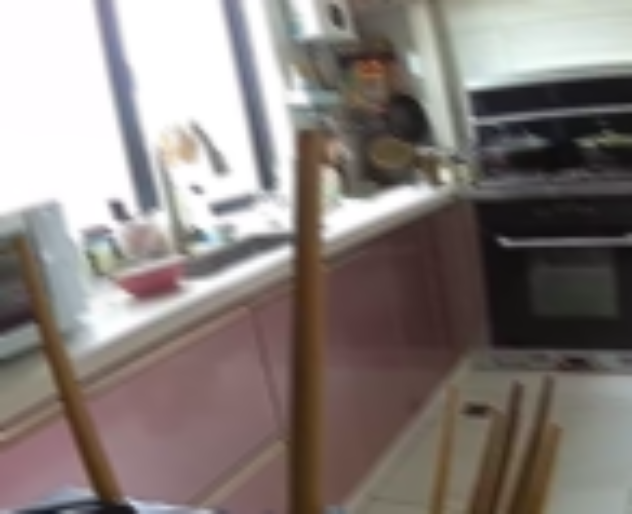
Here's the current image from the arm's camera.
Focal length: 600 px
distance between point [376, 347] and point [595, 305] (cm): 102
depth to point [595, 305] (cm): 219
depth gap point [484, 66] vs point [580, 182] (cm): 60
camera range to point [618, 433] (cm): 176
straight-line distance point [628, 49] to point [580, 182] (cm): 82
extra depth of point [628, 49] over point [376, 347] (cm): 56
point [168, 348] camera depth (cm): 105
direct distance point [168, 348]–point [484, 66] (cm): 227
